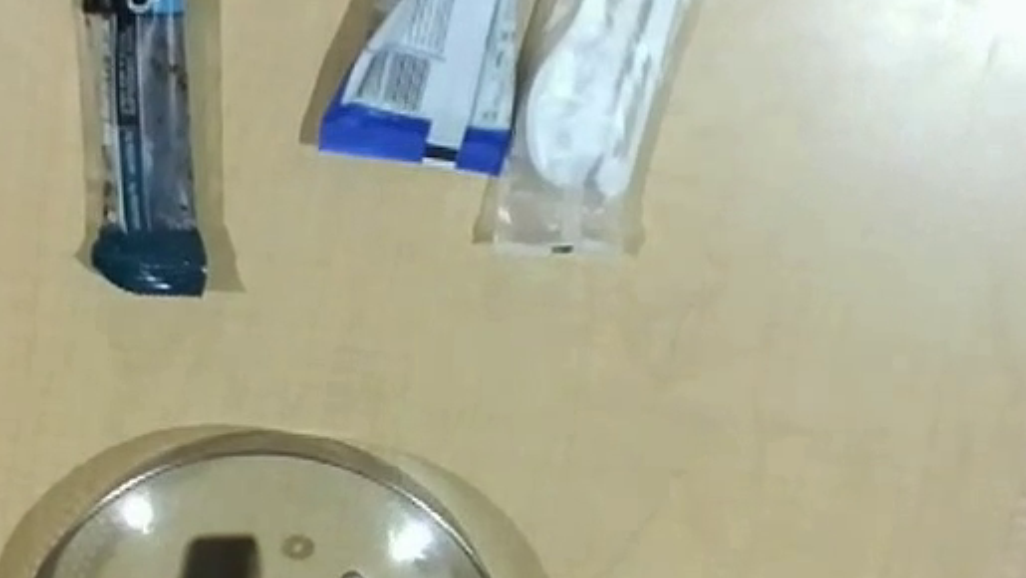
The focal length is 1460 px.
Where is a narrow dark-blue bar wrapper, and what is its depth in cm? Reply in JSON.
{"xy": [148, 254], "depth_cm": 55.3}
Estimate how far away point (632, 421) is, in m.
0.597
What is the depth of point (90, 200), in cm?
56.2
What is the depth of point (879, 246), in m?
0.572
